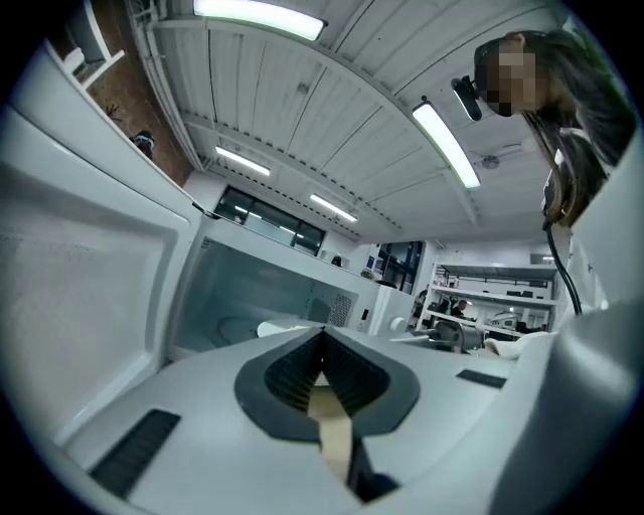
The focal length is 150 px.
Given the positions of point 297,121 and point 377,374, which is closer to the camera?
point 377,374

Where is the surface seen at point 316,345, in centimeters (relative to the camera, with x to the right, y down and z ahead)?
(-0.4, 6.2, 9.6)

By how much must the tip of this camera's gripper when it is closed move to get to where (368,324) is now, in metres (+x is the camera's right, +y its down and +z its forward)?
(0.080, 0.076, 0.159)

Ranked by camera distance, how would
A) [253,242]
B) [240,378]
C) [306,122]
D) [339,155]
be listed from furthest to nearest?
[339,155]
[306,122]
[253,242]
[240,378]

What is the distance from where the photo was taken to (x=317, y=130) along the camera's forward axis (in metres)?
1.96

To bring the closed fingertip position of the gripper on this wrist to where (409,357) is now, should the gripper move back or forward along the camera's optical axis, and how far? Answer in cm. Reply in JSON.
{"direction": "back", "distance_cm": 4.9}

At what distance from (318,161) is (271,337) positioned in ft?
10.58

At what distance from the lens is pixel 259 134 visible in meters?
2.28

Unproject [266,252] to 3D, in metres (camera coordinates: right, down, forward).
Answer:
(-0.073, -0.005, 0.190)

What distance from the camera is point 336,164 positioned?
2.60m

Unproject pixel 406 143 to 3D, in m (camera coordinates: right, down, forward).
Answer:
(1.133, -1.542, 1.628)

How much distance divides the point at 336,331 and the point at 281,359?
1.74 inches

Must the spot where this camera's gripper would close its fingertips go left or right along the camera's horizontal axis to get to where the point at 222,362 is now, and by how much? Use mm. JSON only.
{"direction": "left", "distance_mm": 54}

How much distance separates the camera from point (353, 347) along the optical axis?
76 millimetres

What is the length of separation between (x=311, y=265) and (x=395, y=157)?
255.5cm

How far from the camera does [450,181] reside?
5.485ft

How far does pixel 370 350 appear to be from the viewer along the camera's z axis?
7.1cm

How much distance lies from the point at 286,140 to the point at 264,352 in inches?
125.81

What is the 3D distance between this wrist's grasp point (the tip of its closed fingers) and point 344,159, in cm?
292.1

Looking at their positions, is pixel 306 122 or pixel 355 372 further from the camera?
pixel 306 122

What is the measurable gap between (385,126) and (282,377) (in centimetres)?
242.0

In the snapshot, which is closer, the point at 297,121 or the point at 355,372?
the point at 355,372

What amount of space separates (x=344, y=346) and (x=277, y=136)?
10.580 ft

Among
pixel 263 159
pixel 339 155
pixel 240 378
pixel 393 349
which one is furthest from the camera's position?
pixel 263 159

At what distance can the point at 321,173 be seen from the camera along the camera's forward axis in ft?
9.94

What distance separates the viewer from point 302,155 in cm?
264.3

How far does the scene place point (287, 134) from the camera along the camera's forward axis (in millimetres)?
2178
